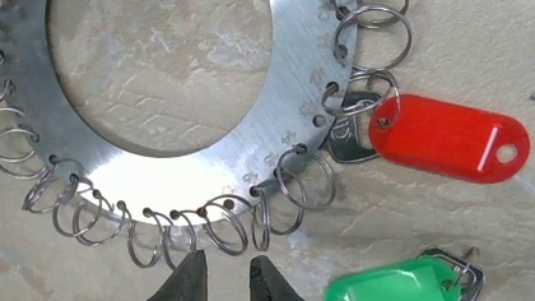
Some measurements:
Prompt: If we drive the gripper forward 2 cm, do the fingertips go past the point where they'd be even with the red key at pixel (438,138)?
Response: no

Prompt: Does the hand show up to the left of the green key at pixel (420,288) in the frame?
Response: yes

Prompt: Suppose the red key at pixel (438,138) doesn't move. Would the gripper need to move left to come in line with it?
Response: no

